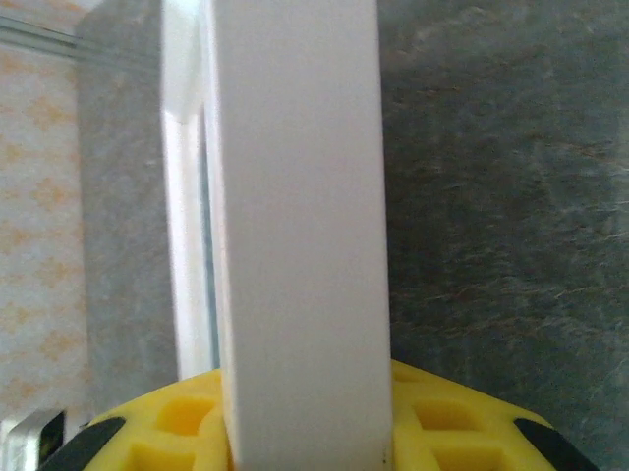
Query: Is point (279, 219) in front of point (432, 321), as seen from the camera? Write 1 for yes and 0 for no.
Result: 1
Query: Is point (275, 321) in front of point (486, 146), as seen from the camera? Write 1 for yes and 0 for no.
Result: 1
Query: Is point (117, 74) in front of point (29, 258), as seen from the camera? Write 1 for yes and 0 for no.
Result: 1
Query: Report the depth value at point (105, 158).
Result: 21.5 inches
